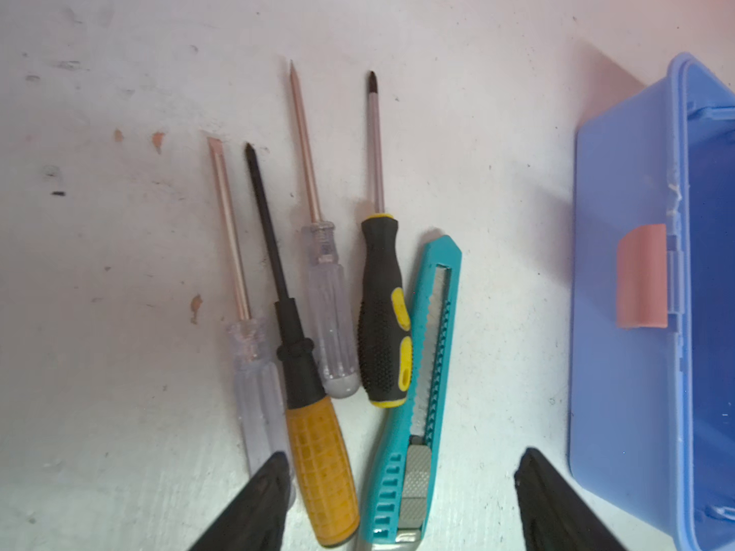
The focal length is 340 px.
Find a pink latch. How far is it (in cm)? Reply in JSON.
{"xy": [641, 278], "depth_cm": 17.1}
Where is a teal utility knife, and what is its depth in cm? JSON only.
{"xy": [425, 381], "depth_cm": 17.9}
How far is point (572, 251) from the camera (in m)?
0.251
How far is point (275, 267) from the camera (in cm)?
14.8
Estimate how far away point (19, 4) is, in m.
0.119
